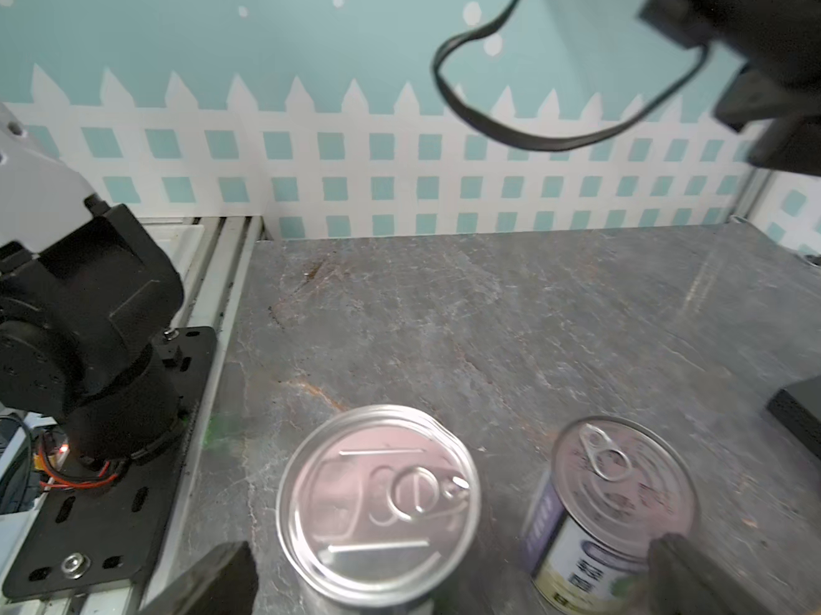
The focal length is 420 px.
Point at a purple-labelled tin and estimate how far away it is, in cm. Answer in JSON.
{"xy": [606, 522], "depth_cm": 20.0}
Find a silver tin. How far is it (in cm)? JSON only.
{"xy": [378, 510], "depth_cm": 15.8}
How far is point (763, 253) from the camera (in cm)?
57.2
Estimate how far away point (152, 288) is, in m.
0.232
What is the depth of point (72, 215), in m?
0.203
